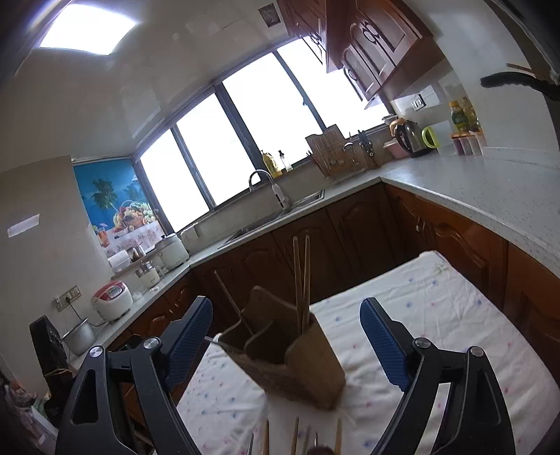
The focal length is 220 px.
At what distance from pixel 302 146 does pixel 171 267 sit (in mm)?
1606

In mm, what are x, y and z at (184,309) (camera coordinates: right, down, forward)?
(-679, 478, 1314)

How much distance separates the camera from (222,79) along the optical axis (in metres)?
1.646

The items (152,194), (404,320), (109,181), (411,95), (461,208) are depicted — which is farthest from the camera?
(152,194)

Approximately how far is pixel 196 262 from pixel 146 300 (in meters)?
0.484

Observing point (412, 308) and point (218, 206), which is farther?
point (218, 206)

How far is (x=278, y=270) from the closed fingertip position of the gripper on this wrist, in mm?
1273

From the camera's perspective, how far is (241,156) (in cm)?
193.1

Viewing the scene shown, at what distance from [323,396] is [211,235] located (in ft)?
6.546

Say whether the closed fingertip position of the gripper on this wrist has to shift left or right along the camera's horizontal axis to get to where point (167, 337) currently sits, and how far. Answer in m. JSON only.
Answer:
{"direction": "left", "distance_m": 0.050}

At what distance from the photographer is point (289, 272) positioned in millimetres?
1382

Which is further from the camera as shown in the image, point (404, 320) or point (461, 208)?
point (461, 208)

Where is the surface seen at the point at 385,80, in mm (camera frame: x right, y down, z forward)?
(537, -842, 813)

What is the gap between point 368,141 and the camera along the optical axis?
4.293ft

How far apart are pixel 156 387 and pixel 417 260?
20.51 inches

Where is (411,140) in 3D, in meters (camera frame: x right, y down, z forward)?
(0.775, -0.602, 1.044)

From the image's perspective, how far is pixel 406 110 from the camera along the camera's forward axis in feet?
4.251

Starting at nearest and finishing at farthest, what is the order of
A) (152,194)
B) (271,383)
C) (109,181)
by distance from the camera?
(271,383) → (109,181) → (152,194)

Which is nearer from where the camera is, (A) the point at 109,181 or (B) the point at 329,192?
(B) the point at 329,192

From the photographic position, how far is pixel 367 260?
125.3 cm

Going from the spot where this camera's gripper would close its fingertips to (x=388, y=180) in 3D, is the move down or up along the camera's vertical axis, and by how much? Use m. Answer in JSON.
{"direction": "up", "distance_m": 0.319}

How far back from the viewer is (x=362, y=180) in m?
1.191

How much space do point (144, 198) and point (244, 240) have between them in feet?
5.409

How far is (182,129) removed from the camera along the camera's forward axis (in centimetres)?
193.1

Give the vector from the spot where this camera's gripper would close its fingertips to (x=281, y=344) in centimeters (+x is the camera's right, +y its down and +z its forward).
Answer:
(-0.5, 11.0, 14.7)

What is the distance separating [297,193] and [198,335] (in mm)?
1716

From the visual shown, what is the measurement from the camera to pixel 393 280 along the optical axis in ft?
1.387
